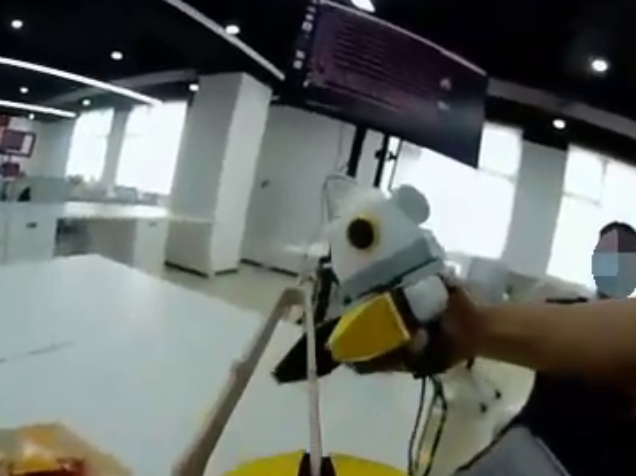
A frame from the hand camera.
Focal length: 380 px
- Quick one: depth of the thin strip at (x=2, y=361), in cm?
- 38.5 centimetres
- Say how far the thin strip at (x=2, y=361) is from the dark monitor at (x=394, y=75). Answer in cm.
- 104.5 centimetres
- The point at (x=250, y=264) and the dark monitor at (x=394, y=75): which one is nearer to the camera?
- the dark monitor at (x=394, y=75)
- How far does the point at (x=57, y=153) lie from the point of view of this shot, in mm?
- 4991 millimetres
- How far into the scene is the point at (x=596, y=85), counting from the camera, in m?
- 2.632 metres
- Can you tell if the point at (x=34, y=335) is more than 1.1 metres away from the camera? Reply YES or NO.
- NO
